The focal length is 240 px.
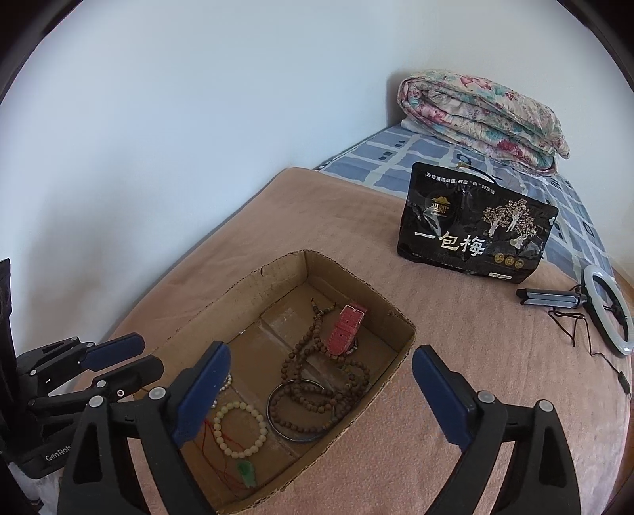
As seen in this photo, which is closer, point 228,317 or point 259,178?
point 228,317

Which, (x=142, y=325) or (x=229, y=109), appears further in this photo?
(x=229, y=109)

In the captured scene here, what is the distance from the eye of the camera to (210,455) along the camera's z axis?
184 mm

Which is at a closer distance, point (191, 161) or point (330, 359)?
point (330, 359)

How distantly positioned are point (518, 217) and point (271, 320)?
1.179 feet

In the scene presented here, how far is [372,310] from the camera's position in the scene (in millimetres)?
258

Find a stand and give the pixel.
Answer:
(606, 313)

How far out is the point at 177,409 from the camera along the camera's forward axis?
0.202 feet

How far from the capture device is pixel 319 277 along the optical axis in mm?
306

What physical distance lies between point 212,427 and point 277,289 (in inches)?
7.17

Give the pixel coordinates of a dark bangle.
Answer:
[293, 416]

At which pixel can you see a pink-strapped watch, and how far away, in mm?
(345, 329), 218 mm

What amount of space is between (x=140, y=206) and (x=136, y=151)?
0.271ft

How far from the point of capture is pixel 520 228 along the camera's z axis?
256 millimetres

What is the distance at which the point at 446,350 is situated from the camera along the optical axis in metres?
0.258

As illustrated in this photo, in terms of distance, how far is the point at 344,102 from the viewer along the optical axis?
0.580 m

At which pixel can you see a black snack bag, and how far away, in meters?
(476, 229), 0.285 meters

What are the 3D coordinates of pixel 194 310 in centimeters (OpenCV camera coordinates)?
(-17.4, 5.0, 30.6)

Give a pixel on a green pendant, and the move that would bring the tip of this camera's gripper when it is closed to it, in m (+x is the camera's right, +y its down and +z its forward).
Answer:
(246, 473), offset (-0.072, 0.157, 0.042)

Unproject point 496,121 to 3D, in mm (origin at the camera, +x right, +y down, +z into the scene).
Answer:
(672, -581, 597)

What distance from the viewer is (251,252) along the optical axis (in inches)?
14.76

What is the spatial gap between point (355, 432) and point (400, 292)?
18.8 centimetres

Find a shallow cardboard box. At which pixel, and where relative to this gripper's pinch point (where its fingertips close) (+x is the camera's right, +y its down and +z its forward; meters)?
[358,298], offset (0.043, -0.011, 0.138)
